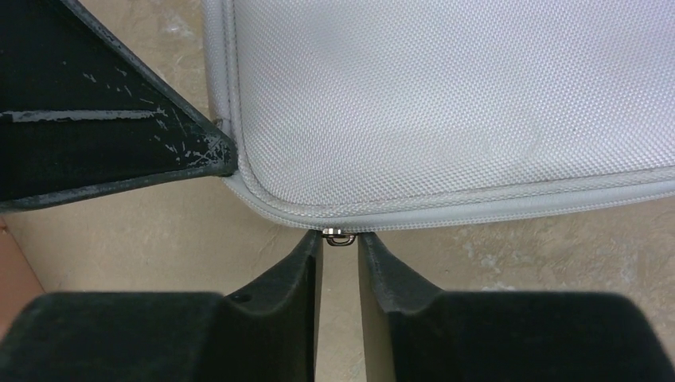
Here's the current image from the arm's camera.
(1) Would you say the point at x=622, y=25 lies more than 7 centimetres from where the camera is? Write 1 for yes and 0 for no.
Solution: 1
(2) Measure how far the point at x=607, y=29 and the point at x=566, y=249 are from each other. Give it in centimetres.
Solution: The point at x=607, y=29 and the point at x=566, y=249 sit about 13 centimetres from each other.
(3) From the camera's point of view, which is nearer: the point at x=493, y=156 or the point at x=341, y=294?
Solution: Comparing the point at x=493, y=156 and the point at x=341, y=294, the smaller distance from the camera belongs to the point at x=493, y=156.
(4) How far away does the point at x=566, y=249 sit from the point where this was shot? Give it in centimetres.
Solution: From the viewpoint of this photo, the point at x=566, y=249 is 21 centimetres away.
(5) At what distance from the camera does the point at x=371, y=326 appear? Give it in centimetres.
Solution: In camera coordinates, the point at x=371, y=326 has a depth of 9 centimetres.
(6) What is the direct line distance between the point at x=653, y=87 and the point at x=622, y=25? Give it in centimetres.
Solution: Straight-line distance, the point at x=653, y=87 to the point at x=622, y=25: 3 centimetres.
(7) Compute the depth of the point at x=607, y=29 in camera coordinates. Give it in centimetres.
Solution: The point at x=607, y=29 is at a depth of 13 centimetres.
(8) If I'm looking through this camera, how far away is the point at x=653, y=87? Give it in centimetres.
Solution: In camera coordinates, the point at x=653, y=87 has a depth of 12 centimetres.
